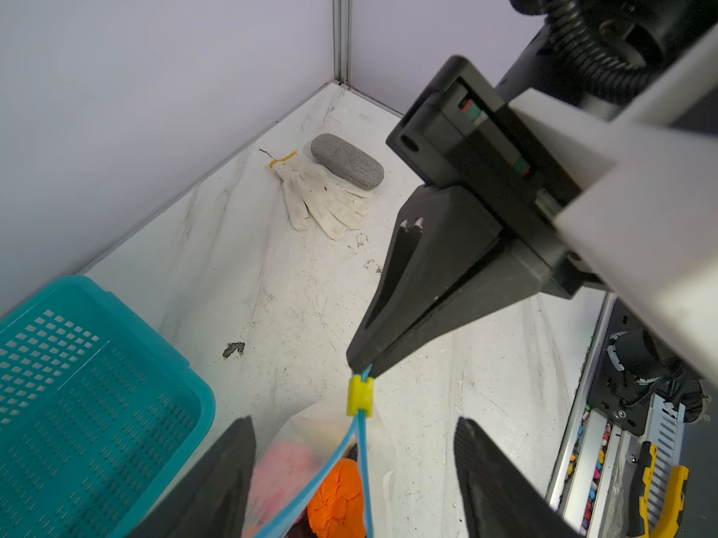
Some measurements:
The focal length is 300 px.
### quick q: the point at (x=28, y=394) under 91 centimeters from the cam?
yes

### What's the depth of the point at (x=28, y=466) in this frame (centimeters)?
35.9 centimeters

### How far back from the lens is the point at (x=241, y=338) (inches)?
17.6 inches

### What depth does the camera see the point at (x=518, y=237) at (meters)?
0.104 meters

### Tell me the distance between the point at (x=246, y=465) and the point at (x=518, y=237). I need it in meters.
0.109 meters

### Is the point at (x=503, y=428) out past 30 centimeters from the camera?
yes

